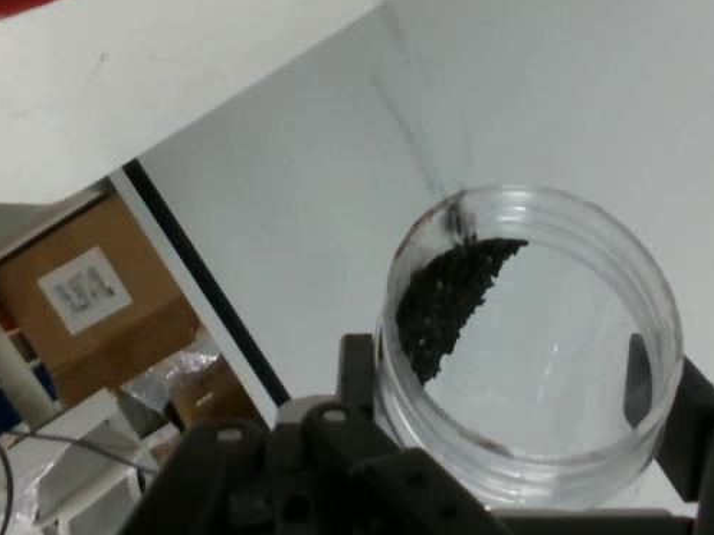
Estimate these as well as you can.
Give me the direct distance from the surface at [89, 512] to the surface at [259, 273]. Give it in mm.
1295mm.
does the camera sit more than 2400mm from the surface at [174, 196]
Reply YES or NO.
NO.
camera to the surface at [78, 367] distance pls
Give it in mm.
1270mm.
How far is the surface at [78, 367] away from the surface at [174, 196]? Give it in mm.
336mm.
